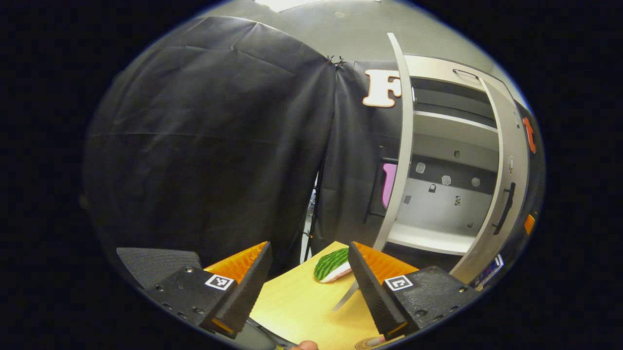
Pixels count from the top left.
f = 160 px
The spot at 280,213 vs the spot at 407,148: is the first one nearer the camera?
No.
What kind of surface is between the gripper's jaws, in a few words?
A yellowish, wood-like tabletop
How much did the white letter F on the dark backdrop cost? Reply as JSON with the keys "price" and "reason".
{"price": null, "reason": "The photo doesn't show what the letter cost."}
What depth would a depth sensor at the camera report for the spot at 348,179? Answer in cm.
The spot at 348,179 lies at roughly 89.0 cm from the camera.
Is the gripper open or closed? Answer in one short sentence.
The gripper is open.
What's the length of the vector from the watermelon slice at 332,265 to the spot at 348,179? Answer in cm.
Straight-line distance, the watermelon slice at 332,265 to the spot at 348,179: 54.4 cm.
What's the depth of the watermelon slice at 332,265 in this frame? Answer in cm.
Along the camera's viewing axis, the watermelon slice at 332,265 is 55.2 cm out.
